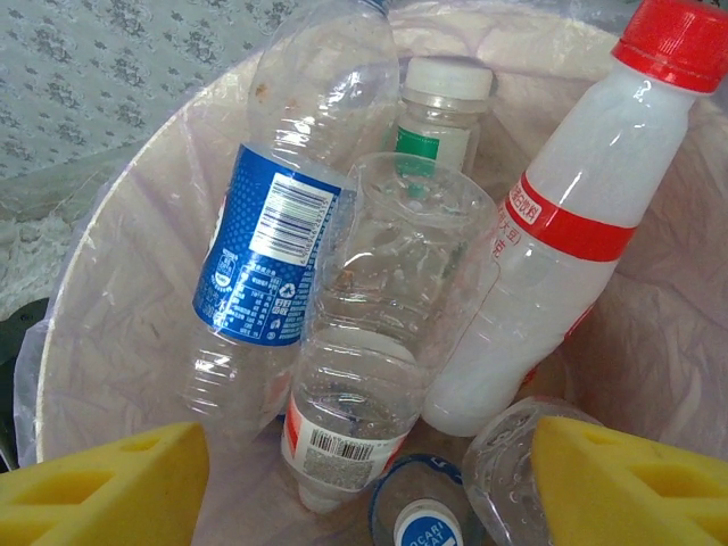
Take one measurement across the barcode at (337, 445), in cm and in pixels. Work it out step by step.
Actual size ≈ 2.7 cm
Edges: (311, 437), (370, 455)
Size in pixels = √((370 - 311)² + (455 - 437)²) = 62 px
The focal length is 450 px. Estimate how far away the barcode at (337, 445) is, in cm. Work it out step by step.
Depth = focal length · actual size / size in pixels = 450 · 2.7 / 62 = 19.6 cm
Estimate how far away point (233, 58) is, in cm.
58.5
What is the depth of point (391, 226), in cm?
16.0
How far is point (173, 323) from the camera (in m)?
0.241
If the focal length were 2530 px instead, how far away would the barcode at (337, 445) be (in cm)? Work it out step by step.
Depth = focal length · actual size / size in pixels = 2530 · 2.7 / 62 = 110.2 cm
